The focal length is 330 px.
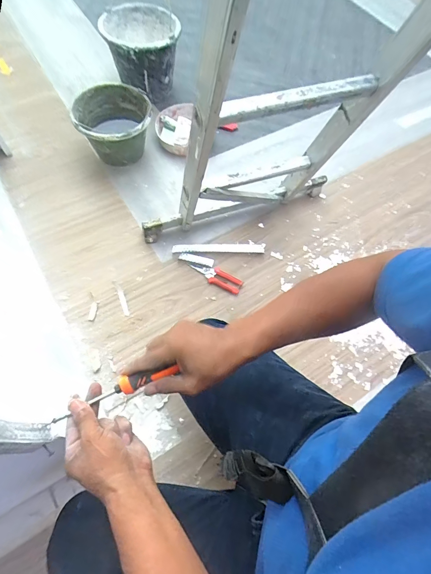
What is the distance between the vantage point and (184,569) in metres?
0.319

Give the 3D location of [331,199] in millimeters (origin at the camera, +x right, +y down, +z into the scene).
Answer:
(384, -289, 1092)

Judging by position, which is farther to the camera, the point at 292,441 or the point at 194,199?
the point at 194,199

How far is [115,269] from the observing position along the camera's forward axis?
94.3 cm

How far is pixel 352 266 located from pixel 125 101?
98.1 cm

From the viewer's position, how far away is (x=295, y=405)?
0.523 meters

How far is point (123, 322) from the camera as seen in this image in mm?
886

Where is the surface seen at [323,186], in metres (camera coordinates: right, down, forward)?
(0.354, -0.328, 1.081)

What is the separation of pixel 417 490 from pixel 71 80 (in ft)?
5.151

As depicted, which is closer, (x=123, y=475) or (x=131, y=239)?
(x=123, y=475)

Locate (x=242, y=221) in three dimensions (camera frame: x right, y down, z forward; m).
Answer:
(0.087, -0.208, 1.044)

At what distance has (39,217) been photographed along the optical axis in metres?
1.049

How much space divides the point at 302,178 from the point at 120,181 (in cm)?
57.2

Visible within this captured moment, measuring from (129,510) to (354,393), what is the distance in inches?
26.39

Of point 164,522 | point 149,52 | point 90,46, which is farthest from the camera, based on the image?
point 90,46

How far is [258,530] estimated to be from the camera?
0.430 metres

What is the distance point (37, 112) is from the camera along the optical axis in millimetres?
1120

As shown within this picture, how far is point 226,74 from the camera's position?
1.434 ft

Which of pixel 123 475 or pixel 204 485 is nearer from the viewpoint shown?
pixel 123 475

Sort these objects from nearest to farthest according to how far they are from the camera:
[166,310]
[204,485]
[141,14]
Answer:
[204,485]
[166,310]
[141,14]

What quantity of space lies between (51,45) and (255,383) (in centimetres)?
151.7

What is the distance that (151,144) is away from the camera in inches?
43.78

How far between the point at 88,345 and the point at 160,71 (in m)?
0.949
